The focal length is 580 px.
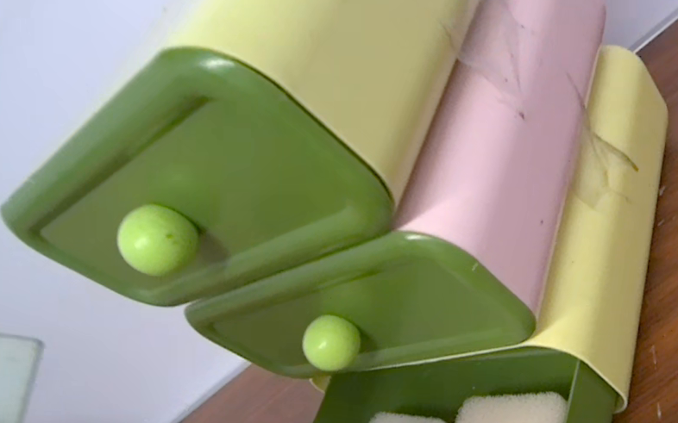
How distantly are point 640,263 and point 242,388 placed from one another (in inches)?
19.02

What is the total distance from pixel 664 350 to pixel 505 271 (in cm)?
11.6

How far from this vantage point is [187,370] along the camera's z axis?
0.68 meters

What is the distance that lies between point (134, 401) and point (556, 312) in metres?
0.57

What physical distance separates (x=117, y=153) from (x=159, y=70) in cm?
4.0

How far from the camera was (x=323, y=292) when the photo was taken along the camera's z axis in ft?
0.86

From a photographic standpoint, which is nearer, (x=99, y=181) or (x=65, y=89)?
(x=99, y=181)

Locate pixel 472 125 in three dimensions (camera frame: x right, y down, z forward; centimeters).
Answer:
(5.6, -3.4, 24.5)

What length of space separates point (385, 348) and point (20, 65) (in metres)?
0.38

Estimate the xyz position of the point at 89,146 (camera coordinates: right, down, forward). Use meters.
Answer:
(-0.075, -0.018, 0.233)

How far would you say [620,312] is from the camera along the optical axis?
0.850 ft

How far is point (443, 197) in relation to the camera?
8.84 inches

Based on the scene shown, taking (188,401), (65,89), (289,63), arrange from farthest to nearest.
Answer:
(188,401) > (65,89) > (289,63)

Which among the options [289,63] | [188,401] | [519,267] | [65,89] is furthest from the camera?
[188,401]

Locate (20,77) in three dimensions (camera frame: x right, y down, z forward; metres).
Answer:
(-0.215, -0.085, 0.546)

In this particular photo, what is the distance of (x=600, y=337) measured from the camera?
245mm

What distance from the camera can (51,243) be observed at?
0.936ft

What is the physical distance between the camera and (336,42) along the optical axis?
0.687 feet

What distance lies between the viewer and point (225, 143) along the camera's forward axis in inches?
8.24

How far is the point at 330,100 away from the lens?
20.1 cm

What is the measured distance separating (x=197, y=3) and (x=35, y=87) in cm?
36.7

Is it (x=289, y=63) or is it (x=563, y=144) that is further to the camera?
(x=563, y=144)

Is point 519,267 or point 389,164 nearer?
point 389,164
